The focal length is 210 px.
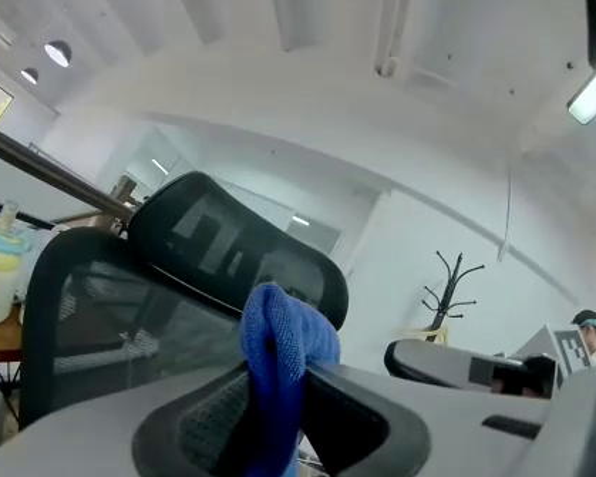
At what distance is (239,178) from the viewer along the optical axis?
3.87 metres

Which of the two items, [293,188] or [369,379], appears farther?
[293,188]

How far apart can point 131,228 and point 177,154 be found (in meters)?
4.41

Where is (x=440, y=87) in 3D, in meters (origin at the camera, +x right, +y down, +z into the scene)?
(1.541, -1.626, 1.882)

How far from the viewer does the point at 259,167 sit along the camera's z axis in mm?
3843

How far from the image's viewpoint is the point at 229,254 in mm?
306

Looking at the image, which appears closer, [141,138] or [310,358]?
[310,358]

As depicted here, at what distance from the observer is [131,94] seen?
242.5 cm

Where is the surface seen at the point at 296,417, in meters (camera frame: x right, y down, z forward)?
(0.001, 0.078, 0.076)

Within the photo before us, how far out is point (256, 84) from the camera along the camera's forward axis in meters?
2.07

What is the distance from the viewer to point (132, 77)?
2.60m

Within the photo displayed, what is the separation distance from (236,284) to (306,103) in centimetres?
211.9

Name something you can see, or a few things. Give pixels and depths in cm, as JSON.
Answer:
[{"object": "curved black headrest", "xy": [235, 245], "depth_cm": 31.4}]

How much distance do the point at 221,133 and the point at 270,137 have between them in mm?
684

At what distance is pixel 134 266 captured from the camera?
0.740 feet

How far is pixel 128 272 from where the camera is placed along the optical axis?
0.22 m

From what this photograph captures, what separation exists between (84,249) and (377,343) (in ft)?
5.08

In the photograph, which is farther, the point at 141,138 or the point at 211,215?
the point at 141,138
